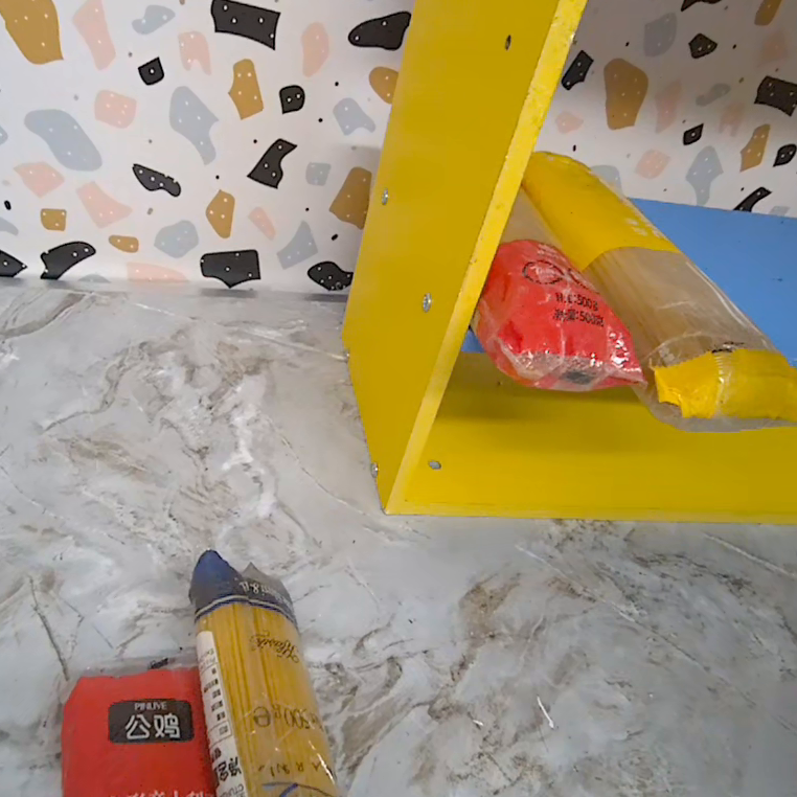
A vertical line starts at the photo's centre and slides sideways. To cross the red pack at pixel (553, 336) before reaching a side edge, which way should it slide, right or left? right
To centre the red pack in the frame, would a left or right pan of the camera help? right
